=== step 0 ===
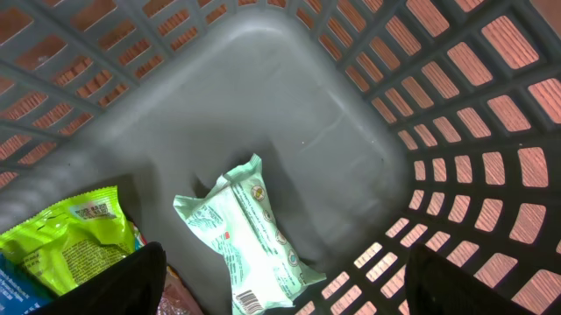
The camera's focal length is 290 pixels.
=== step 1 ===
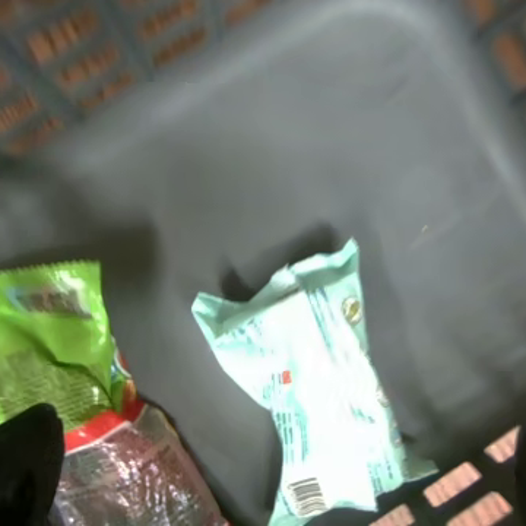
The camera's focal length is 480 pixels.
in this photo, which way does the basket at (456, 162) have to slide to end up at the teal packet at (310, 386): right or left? Left.
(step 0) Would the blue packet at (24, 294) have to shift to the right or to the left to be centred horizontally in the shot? Right.
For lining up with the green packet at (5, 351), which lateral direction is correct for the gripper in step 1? Left.
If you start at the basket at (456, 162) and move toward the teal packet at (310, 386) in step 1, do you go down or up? Down.
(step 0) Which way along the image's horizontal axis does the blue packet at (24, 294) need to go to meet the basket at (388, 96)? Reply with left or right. Right.
